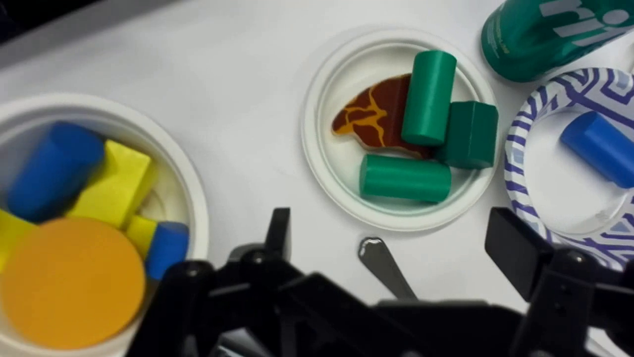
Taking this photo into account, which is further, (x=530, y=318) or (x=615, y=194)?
(x=615, y=194)

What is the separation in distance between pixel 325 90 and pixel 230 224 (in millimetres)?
122

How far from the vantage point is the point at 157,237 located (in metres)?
0.222

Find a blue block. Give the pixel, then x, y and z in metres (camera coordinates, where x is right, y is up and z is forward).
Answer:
[602,149], at (0.218, 0.024, 0.282)

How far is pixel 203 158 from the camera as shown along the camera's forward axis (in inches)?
10.61

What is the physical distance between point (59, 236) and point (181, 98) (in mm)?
122

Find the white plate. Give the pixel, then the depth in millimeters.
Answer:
[317,139], 269 millimeters

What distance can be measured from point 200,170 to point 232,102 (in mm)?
57

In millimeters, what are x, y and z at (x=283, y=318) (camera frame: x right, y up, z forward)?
(-10, -36, 95)

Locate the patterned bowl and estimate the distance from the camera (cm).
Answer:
[517,144], 25.6 cm

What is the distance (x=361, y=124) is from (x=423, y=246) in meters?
0.106

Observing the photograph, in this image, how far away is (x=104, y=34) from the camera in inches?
10.56

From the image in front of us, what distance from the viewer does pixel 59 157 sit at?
0.675 ft

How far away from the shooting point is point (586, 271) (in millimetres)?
107

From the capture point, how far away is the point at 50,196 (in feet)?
0.702

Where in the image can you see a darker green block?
[470,133]

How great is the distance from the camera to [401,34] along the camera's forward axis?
27.7cm

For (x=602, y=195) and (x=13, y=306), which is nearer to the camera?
(x=13, y=306)

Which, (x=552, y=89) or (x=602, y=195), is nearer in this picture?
(x=552, y=89)

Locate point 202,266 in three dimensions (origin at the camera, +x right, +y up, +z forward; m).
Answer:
(-0.035, -0.026, 0.109)

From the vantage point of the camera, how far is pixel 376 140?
0.271 meters
